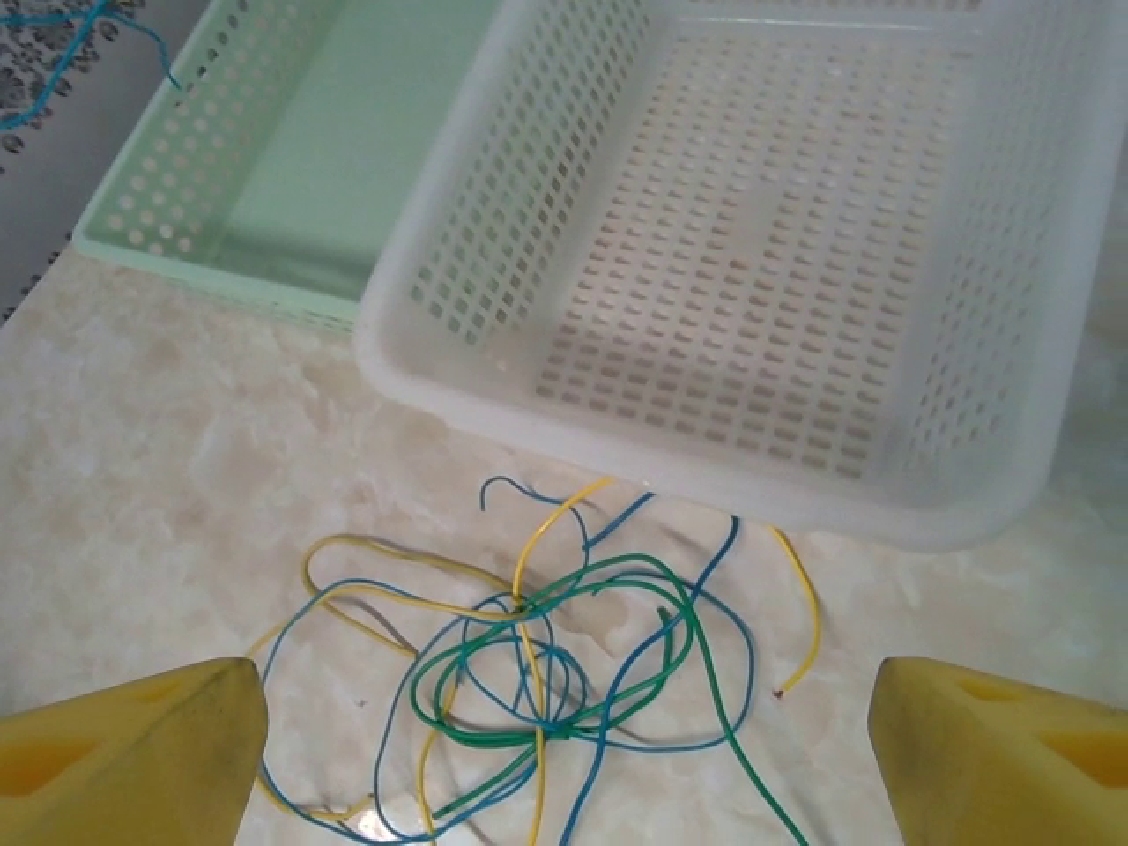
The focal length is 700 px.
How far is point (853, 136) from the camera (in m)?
0.374
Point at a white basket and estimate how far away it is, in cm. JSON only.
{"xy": [423, 353], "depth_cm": 31.6}
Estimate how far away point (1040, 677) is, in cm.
27.7
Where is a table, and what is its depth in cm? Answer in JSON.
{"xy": [177, 459], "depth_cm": 43.8}
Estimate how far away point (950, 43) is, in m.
0.376
